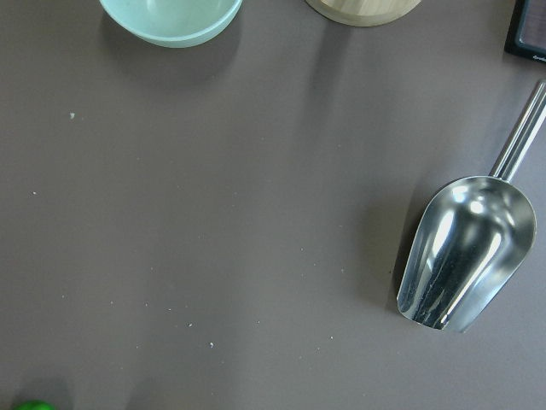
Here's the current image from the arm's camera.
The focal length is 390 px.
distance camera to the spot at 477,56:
15.1 inches
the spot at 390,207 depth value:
14.9 inches
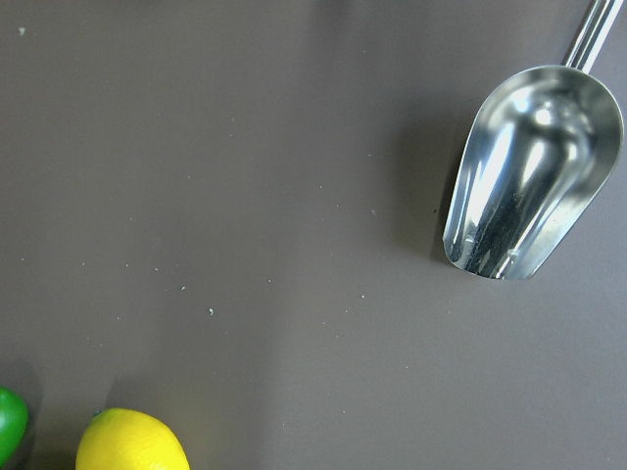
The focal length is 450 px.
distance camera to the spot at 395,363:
13.2 inches
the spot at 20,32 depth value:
13.4 inches
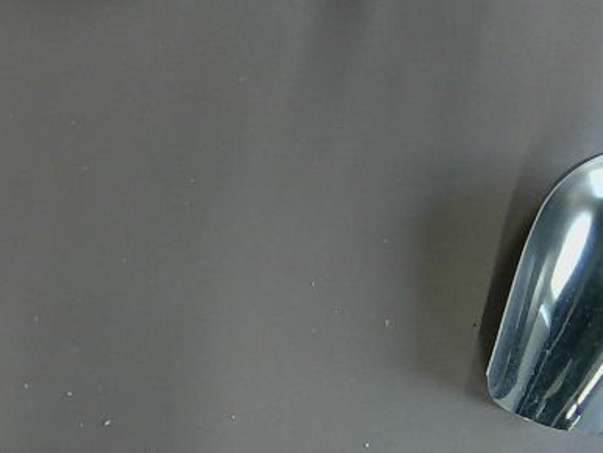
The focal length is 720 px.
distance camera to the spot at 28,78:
14.5 inches
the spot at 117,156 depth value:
14.6 inches
